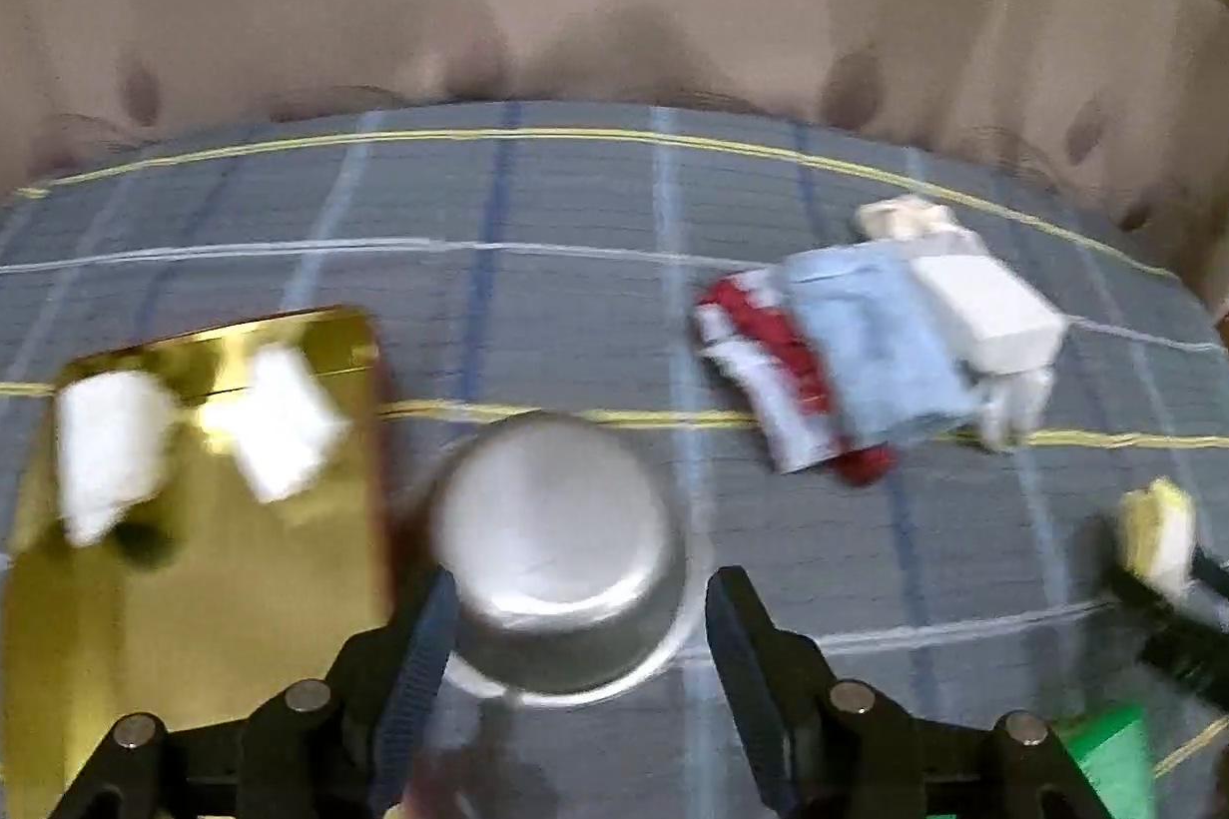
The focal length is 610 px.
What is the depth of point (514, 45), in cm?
36.4
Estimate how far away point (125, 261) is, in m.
0.319
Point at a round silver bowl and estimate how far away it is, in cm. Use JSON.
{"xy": [552, 527], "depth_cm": 20.8}
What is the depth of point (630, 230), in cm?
34.8
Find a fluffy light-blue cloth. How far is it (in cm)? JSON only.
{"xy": [858, 307], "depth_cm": 26.7}
